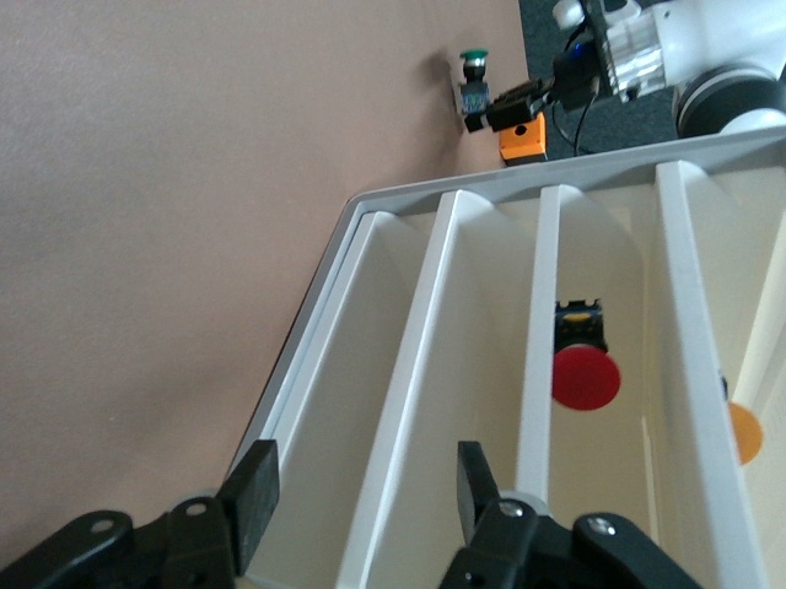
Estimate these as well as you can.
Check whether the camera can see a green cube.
Nope

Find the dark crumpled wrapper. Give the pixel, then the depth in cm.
There isn't a dark crumpled wrapper in this view.

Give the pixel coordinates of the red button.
<583, 368>

